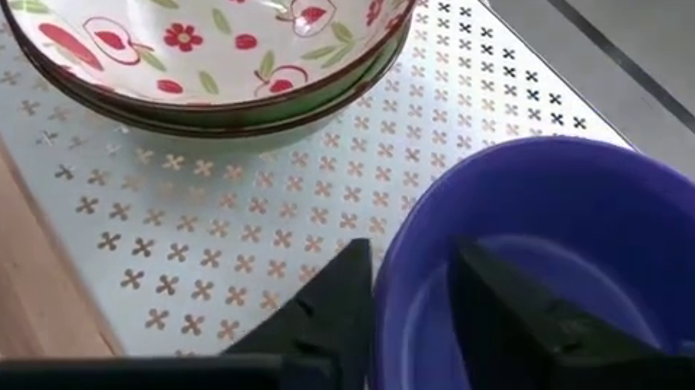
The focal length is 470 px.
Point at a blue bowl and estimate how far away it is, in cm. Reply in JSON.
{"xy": [585, 212], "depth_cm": 15.4}
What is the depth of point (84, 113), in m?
0.179
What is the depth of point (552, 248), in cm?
16.2
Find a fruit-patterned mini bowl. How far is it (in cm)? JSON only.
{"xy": [195, 13], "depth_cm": 18.0}
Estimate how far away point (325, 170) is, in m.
0.188
